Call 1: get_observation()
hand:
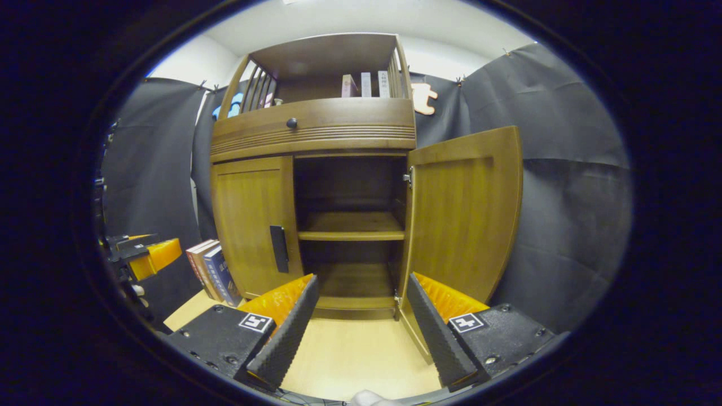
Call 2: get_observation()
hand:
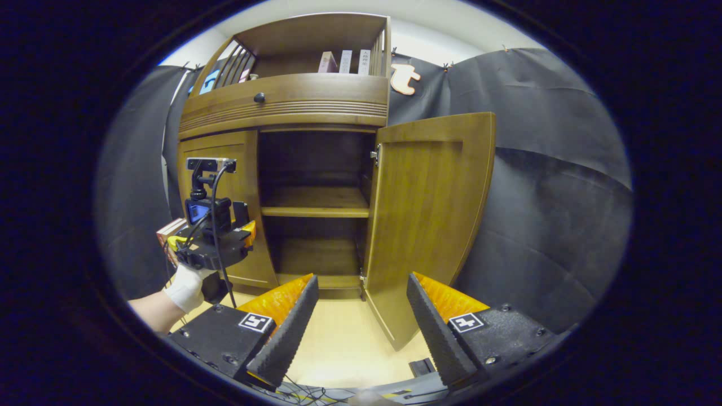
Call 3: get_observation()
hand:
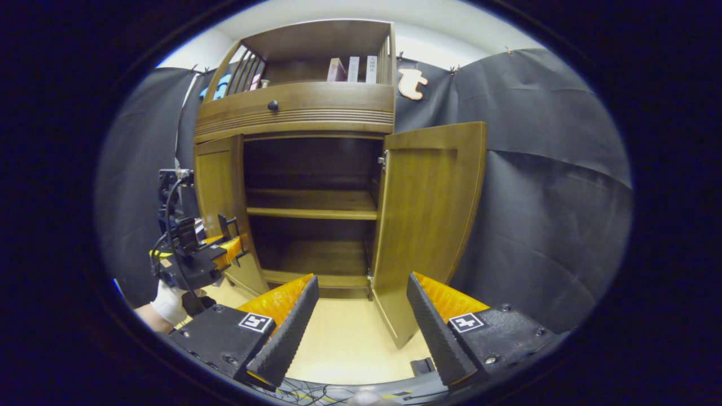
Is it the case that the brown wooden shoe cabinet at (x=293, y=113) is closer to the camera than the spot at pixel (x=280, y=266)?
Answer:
yes
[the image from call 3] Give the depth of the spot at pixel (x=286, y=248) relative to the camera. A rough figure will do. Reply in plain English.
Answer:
That's 73 centimeters.
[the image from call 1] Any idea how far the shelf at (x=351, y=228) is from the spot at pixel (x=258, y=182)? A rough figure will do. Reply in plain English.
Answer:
roughly 29 centimeters
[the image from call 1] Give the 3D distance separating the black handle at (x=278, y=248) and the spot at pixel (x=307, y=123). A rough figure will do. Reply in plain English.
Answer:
roughly 35 centimeters
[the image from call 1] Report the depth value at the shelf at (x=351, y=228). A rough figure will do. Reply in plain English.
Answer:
Its depth is about 49 centimeters.
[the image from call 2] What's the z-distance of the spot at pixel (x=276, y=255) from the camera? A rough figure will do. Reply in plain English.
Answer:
Around 63 centimeters.
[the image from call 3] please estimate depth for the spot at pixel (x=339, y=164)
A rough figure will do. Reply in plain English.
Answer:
Close to 74 centimeters.
